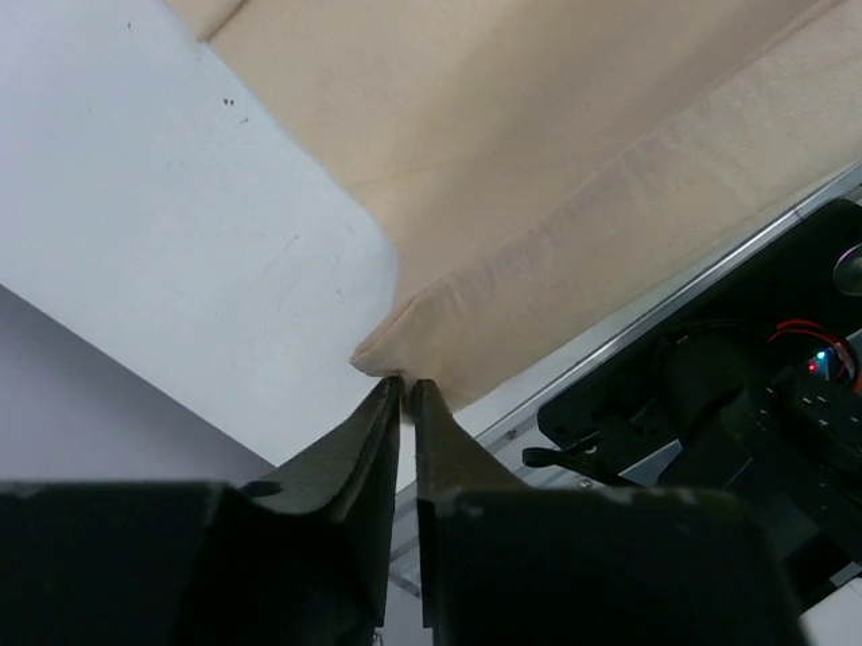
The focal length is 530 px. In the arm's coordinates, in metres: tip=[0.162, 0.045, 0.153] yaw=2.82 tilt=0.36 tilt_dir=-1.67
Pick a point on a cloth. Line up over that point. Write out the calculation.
Cloth: at (548, 154)
Where the gripper would land: (424, 323)
Offset right in the image ≈ 0.049 m
Offset up in the image ≈ 0.034 m
Image right, in the arm's axes = (cos(yaw), sin(yaw)) = (cos(2.82), sin(2.82)) = (-0.949, 0.316)
Image up, in the arm's axes = (-sin(yaw), cos(yaw)) = (-0.316, -0.949)
Move = offset right · image right + offset up · image up = 0.049 · (-0.949, 0.316) + 0.034 · (-0.316, -0.949) = (-0.057, -0.017) m
New position = tip + move = (0.162, 0.045) + (-0.057, -0.017) = (0.105, 0.028) m
Length of the move = √((-0.057)² + (-0.017)²) = 0.059 m
Lined up to begin with (within 0.02 m)? 0.059 ≥ 0.02, so no
